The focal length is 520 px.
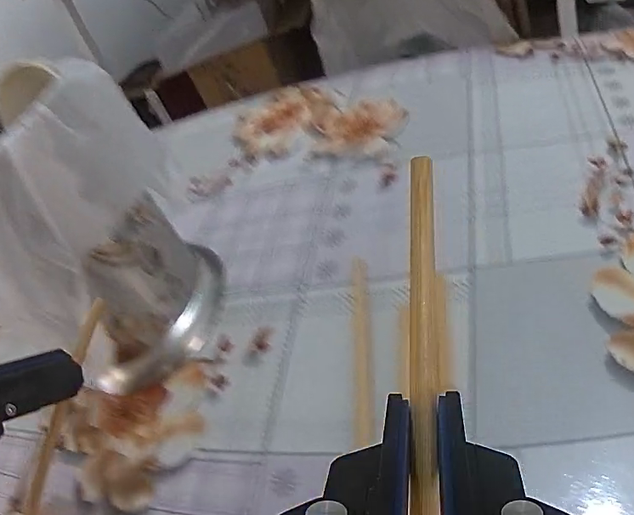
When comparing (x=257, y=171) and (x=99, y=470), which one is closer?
(x=99, y=470)

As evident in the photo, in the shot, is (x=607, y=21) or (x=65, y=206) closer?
(x=65, y=206)

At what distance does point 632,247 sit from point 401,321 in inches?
4.89

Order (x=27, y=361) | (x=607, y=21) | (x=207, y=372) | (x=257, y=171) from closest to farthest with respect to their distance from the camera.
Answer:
1. (x=27, y=361)
2. (x=207, y=372)
3. (x=257, y=171)
4. (x=607, y=21)

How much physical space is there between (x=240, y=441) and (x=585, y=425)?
161 mm

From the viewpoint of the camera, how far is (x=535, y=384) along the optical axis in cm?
20.5

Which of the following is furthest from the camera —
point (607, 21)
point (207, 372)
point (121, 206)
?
point (607, 21)

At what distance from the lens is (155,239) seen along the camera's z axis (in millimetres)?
287

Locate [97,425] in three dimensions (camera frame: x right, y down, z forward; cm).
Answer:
(-14.1, 10.0, 29.5)

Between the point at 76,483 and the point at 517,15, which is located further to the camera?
the point at 517,15

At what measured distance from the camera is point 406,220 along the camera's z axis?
305mm

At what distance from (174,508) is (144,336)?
0.102 metres

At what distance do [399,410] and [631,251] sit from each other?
18.5 cm

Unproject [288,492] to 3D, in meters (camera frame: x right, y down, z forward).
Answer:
(-0.016, 0.104, 0.218)

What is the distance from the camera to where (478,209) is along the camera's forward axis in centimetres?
28.9

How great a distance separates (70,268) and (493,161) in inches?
9.83

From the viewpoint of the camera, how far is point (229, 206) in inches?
15.30

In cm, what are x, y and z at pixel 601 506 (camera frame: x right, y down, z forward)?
(10.2, 9.4, 15.8)

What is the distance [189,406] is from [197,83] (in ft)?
3.882

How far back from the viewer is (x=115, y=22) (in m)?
1.854

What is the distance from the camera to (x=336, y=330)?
27.0 cm

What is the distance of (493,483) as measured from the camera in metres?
0.081

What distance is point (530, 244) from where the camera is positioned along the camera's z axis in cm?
25.7
